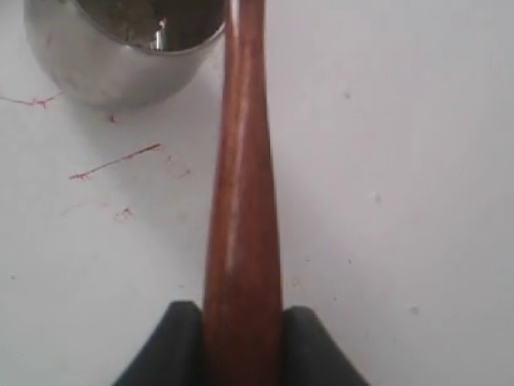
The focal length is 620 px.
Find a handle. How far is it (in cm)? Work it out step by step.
Location: (243, 319)
Endpoints: (211, 225), (277, 225)
Size in pixels = 277 − 211 = 66 px
True size ≈ 1.2 cm
Depth = focal length × true size / size in pixels = 620 × 1.2 / 66 = 11.3 cm
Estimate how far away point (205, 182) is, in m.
0.31
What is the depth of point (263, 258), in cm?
11.2
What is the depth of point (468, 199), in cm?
38.7
